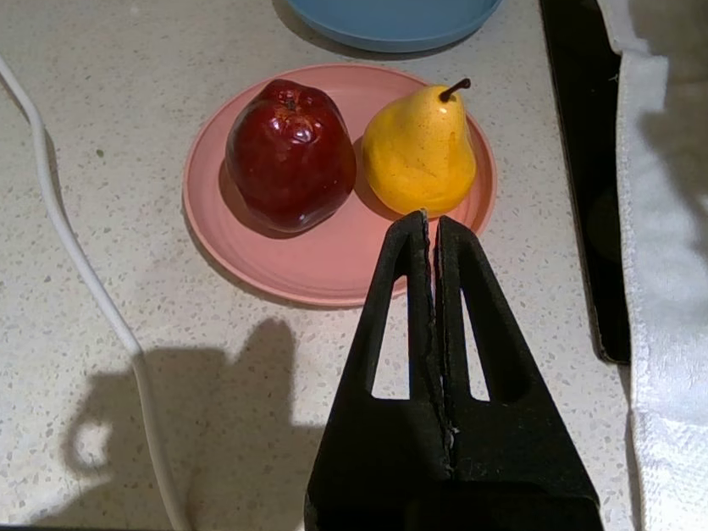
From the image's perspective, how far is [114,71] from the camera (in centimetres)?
43.6

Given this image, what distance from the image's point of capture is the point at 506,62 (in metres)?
0.454

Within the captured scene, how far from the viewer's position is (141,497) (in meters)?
0.274

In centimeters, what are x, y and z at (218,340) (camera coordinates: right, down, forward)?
(-7.7, 4.3, 31.8)

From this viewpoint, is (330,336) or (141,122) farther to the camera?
(141,122)

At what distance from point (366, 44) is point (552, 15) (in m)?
0.181

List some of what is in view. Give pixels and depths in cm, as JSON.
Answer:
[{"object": "white towel", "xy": [707, 301], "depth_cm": 32.4}]

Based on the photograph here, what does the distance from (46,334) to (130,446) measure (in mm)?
87

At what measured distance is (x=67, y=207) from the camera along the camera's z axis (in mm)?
366

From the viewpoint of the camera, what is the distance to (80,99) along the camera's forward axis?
0.419m

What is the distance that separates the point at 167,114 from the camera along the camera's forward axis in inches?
16.20

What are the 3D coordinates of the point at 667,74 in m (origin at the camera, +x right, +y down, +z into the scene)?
(0.250, -0.152, 0.426)

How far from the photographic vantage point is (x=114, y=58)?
443mm

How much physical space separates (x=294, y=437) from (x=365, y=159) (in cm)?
16.6

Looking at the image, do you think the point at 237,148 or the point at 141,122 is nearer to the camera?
the point at 237,148

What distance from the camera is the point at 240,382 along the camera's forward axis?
305 mm

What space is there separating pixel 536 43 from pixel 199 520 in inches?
17.31

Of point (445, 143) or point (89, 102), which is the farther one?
point (89, 102)
